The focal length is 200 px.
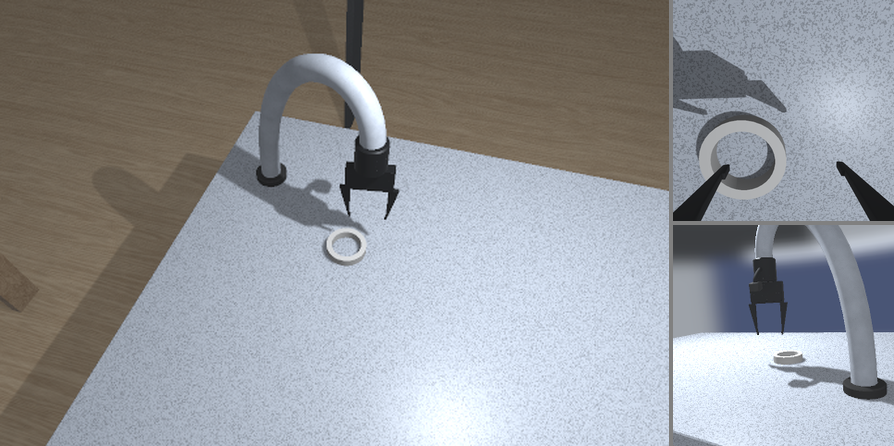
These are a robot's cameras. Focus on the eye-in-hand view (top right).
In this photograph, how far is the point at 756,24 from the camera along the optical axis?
0.223 metres

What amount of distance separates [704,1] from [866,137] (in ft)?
0.825

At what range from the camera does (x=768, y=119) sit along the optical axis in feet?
0.818

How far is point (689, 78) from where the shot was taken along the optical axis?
23.5cm

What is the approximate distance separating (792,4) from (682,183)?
10.38 inches

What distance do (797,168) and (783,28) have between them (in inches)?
6.96

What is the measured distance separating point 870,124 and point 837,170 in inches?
3.00

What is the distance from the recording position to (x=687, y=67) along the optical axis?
0.762 feet

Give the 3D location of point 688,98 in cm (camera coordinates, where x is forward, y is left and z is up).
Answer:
(24.0, 11.5, 1.5)

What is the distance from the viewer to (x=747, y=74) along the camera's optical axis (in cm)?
23.6

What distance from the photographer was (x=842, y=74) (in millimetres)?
239

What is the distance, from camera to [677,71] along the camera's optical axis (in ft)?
0.764

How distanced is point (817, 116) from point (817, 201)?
124 millimetres

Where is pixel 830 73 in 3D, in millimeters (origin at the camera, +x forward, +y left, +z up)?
(238, -56, 45)

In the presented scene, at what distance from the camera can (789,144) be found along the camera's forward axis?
0.258 m

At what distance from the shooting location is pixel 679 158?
258 mm

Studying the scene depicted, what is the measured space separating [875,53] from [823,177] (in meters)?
0.171

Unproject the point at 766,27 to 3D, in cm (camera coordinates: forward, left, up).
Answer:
(22.4, 1.9, 9.3)
